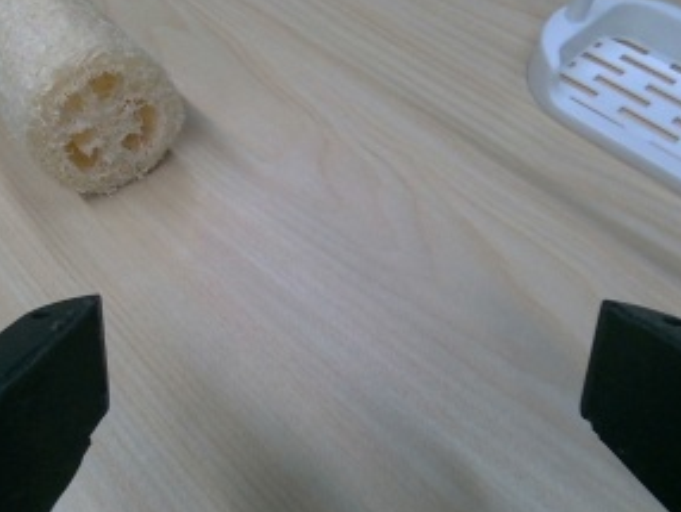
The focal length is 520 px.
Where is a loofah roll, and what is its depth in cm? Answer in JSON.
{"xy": [91, 105], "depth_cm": 14.9}
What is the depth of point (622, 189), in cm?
17.1
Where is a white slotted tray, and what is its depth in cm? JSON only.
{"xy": [658, 82], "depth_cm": 19.4}
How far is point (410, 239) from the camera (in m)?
0.163
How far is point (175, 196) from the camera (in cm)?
17.4
